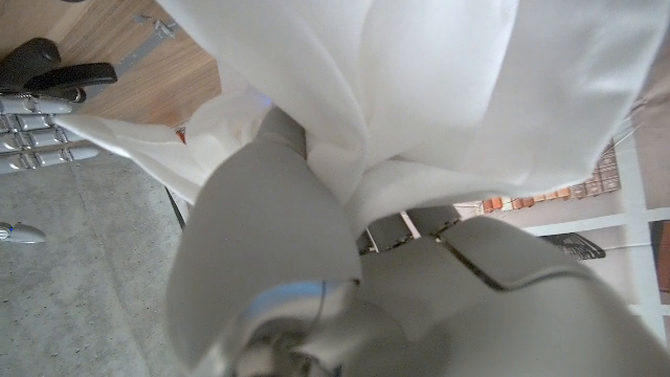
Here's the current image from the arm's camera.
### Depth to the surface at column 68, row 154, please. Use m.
The depth is 0.275 meters.

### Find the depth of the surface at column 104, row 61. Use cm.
I'd say 31.6 centimeters.

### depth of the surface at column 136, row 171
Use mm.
Around 803 millimeters.

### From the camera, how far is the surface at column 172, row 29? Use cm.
Around 29.2 centimeters.

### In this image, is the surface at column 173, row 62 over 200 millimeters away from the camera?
Yes

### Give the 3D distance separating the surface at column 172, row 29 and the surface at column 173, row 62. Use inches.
Around 3.3 inches.

